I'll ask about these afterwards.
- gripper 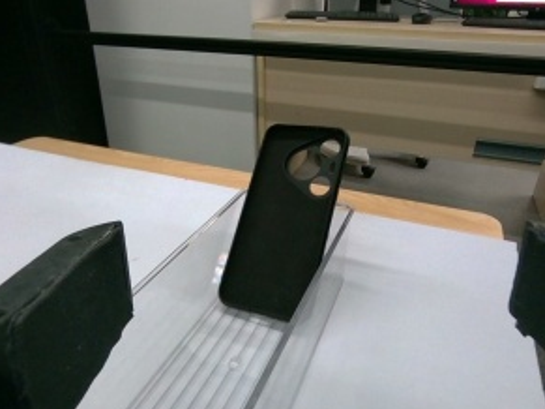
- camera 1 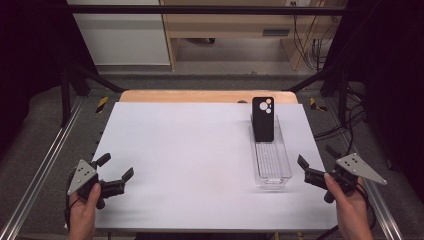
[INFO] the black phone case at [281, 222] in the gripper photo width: 8 centimeters
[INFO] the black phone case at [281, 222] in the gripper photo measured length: 16 centimeters
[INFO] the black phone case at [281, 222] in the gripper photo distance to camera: 34 centimeters
